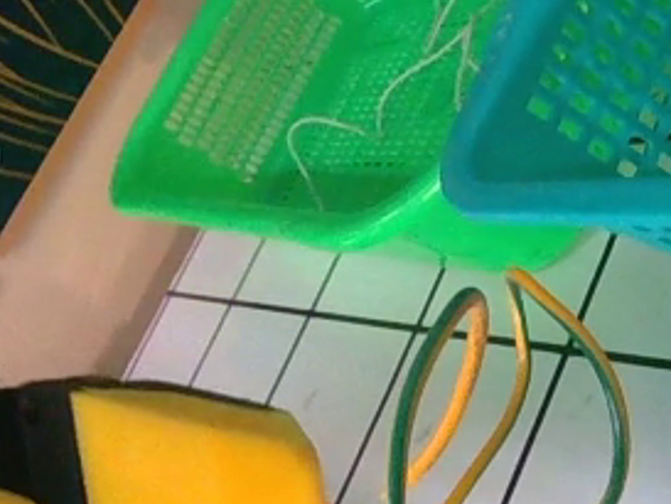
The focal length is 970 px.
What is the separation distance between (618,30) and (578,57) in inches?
0.89

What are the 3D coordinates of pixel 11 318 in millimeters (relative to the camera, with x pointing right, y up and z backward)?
(-245, -51, -744)

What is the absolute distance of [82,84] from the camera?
2.527 feet

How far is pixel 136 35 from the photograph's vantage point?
791mm

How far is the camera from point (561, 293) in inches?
15.85

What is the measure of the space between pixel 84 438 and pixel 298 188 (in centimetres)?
45.8

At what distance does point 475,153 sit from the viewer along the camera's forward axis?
310mm

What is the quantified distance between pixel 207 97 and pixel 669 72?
1.226ft

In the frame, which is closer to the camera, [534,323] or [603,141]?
[603,141]

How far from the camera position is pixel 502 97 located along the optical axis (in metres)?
0.319

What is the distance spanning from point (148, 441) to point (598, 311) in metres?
0.255

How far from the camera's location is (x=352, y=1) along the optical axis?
684 millimetres

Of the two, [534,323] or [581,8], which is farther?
[534,323]

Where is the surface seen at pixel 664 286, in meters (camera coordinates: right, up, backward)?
(0.124, -0.013, -0.361)

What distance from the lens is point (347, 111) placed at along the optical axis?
2.089 ft

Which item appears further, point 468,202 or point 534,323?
point 534,323

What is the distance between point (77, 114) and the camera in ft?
2.520
